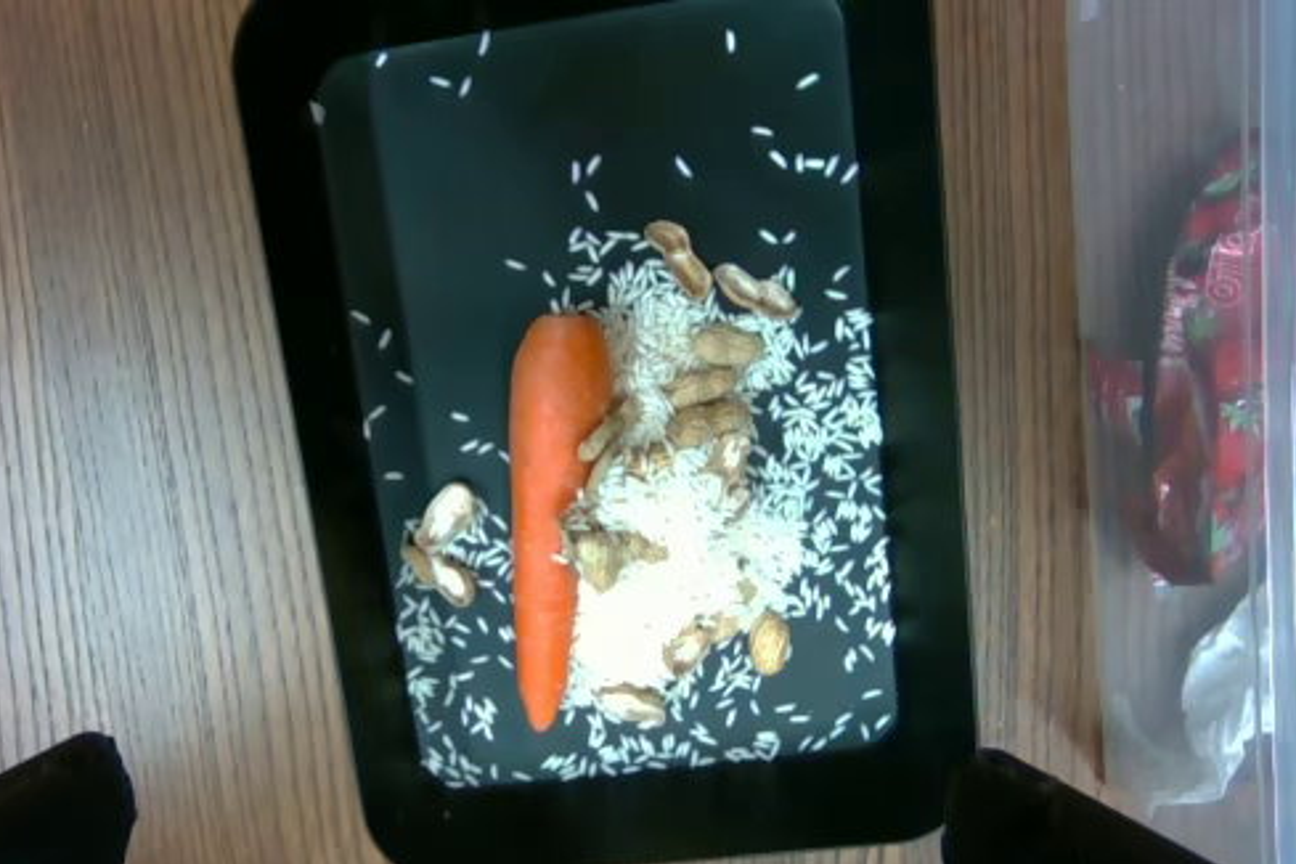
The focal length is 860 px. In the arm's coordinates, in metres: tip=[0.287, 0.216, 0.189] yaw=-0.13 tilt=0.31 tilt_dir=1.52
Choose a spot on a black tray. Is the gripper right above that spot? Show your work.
Black tray: pixel (852, 796)
Going straight down, the gripper lands at: (554, 512)
Gap right in the picture ≈ 0.103 m
Gap up in the picture ≈ -0.102 m
Picture right, in the arm's axes = (cos(yaw), sin(yaw)) = (cos(-0.13), sin(-0.13)) = (0.992, -0.130)
Picture up, in the arm's axes = (-sin(yaw), cos(yaw)) = (0.130, 0.992)
Move = gap right × picture right + gap up × picture up = 0.103 × (0.992, -0.130) + (-0.102) × (0.130, 0.992) = (0.089, -0.115) m
Target = tip + move = (0.287, 0.216) + (0.089, -0.115) = (0.376, 0.101) m
Length of the move = √(0.089² + (-0.115)²) = 0.145 m
Lined up (within 0.02 m)? 0.145 ≥ 0.02, so no
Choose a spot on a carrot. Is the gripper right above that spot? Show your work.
Carrot: pixel (565, 372)
Going straight down, the gripper lands at: (554, 512)
Gap right in the picture ≈ 0.002 m
Gap up in the picture ≈ 0.043 m
Picture right, in the arm's axes = (cos(yaw), sin(yaw)) = (cos(-0.13), sin(-0.13)) = (0.992, -0.130)
Picture up, in the arm's axes = (-sin(yaw), cos(yaw)) = (0.130, 0.992)
Move = gap right × picture right + gap up × picture up = 0.002 × (0.992, -0.130) + 0.043 × (0.130, 0.992) = (0.008, 0.042) m
Target = tip + move = (0.287, 0.216) + (0.008, 0.042) = (0.295, 0.258) m
Length of the move = √(0.008² + 0.042²) = 0.043 m
Lined up (within 0.02 m)? 0.043 ≥ 0.02, so no
